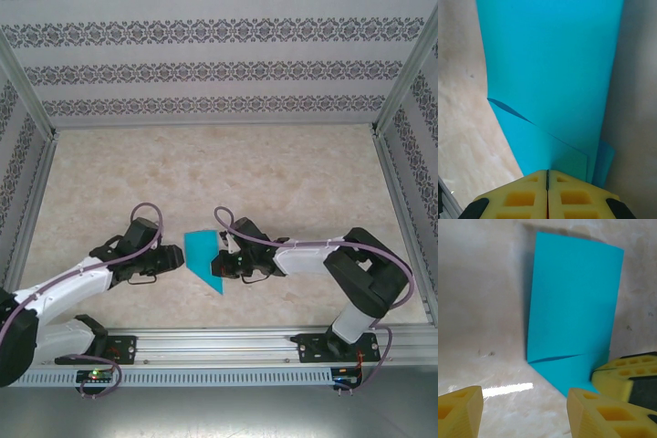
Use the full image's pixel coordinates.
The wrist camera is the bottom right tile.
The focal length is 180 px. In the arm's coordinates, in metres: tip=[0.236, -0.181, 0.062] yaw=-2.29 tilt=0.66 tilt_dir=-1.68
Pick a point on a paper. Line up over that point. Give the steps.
Paper: at (572, 310)
Going straight down, the gripper lands at: (490, 369)
Gap right in the picture ~ 0.074 m
Gap up in the picture ~ 0.045 m
Picture right, in the arm's axes = (cos(yaw), sin(yaw)) = (cos(-2.29), sin(-2.29)) = (-0.659, -0.752)
Picture up, in the arm's axes = (-sin(yaw), cos(yaw)) = (0.752, -0.659)
Move = gap right * picture right + gap up * picture up = 0.074 * (-0.659, -0.752) + 0.045 * (0.752, -0.659) = (-0.015, -0.085) m
Goal = tip + move = (0.236, -0.181) + (-0.015, -0.085) = (0.221, -0.266) m
Distance to move = sqrt((-0.015)**2 + (-0.085)**2) = 0.086 m
Lined up to begin with (within 0.02 m)? 0.086 >= 0.02, so no
